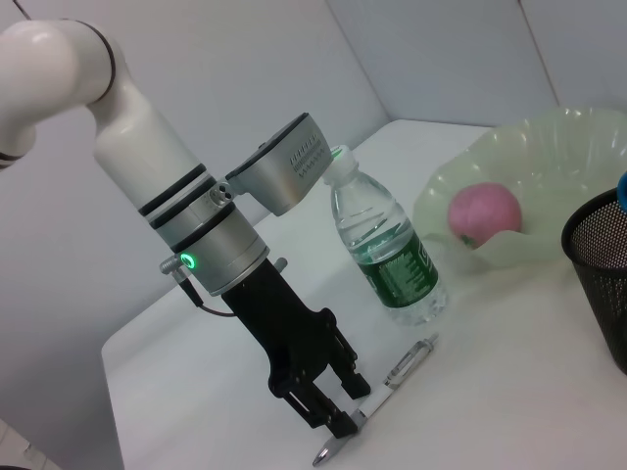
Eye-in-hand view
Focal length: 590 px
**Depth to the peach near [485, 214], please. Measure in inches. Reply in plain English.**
The peach near [485, 214] lies at roughly 21.6in from the camera.

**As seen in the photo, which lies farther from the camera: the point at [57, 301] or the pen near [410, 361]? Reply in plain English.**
Depth comparison of the point at [57, 301] and the pen near [410, 361]: the farther is the point at [57, 301].

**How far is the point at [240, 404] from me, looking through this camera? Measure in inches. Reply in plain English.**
The point at [240, 404] is at a depth of 23.4in.

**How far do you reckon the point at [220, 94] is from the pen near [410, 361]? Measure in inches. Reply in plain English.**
The point at [220, 94] and the pen near [410, 361] sit about 22.3in from each other.

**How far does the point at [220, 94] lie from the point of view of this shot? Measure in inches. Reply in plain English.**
The point at [220, 94] lies at roughly 35.9in from the camera.

